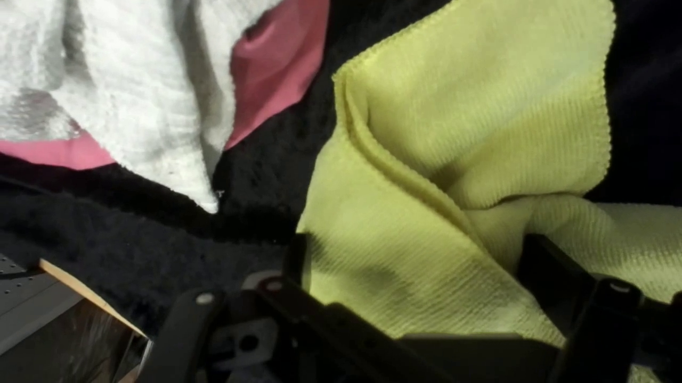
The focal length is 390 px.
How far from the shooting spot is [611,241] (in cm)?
14.0

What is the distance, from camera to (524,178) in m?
0.147

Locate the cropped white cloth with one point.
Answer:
(141, 91)

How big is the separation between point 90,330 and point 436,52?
54.00 inches

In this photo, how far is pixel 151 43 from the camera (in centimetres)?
11.4

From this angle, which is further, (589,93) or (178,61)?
(589,93)

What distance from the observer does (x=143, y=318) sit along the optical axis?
27.2 cm

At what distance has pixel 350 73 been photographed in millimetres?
149

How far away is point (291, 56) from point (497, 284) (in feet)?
0.371

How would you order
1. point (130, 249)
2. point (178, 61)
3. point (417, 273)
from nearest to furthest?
point (178, 61), point (417, 273), point (130, 249)

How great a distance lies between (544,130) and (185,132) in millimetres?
135

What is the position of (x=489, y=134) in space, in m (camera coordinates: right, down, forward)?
(0.056, -0.022, 0.149)

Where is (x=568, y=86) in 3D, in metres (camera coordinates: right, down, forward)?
(0.080, -0.038, 0.139)

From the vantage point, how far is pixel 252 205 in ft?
0.679

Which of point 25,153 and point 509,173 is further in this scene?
point 25,153

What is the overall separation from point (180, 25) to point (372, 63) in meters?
0.068

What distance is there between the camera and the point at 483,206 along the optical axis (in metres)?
0.153

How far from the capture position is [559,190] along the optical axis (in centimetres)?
14.9
